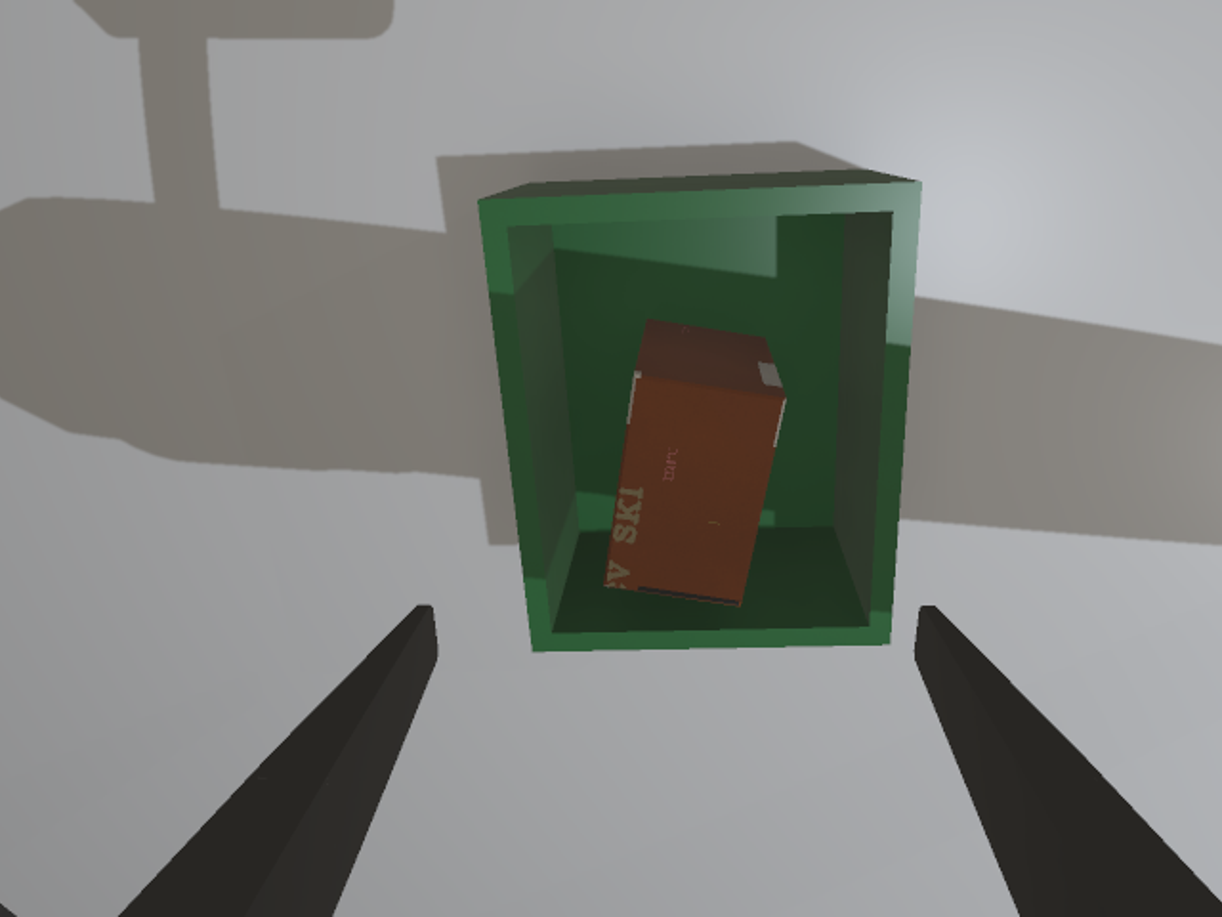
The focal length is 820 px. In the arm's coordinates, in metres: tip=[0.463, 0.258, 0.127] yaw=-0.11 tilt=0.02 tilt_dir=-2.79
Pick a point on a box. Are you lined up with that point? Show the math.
Box: pixel (694, 463)
Going straight down, the gripper lands at: (680, 493)
Offset right in the picture ≈ 0.004 m
Offset up in the picture ≈ 0.009 m
Picture right, in the arm's axes = (cos(yaw), sin(yaw)) = (cos(-0.11), sin(-0.11)) = (0.994, -0.110)
Picture up, in the arm's axes = (-sin(yaw), cos(yaw)) = (0.110, 0.994)
Move = offset right · picture right + offset up · picture up = 0.004 · (0.994, -0.110) + 0.009 · (0.110, 0.994) = (0.005, 0.009) m
Target = tip + move = (0.463, 0.258) + (0.005, 0.009) = (0.468, 0.267) m
Distance to move = √(0.005² + 0.009²) = 0.010 m
Lined up (within 0.02 m)? 0.010 < 0.02, so yes
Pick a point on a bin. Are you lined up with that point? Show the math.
Bin: pixel (730, 283)
Going straight down, the gripper lands at: (680, 493)
Offset right in the picture ≈ 0.016 m
Offset up in the picture ≈ 0.045 m
Picture right, in the arm's axes = (cos(yaw), sin(yaw)) = (cos(-0.11), sin(-0.11)) = (0.994, -0.110)
Picture up, in the arm's axes = (-sin(yaw), cos(yaw)) = (0.110, 0.994)
Move = offset right · picture right + offset up · picture up = 0.016 · (0.994, -0.110) + 0.045 · (0.110, 0.994) = (0.021, 0.043) m
Target = tip + move = (0.463, 0.258) + (0.021, 0.043) = (0.484, 0.301) m
Distance to move = √(0.021² + 0.043²) = 0.048 m
Lined up (within 0.02 m)? 0.048 ≥ 0.02, so no
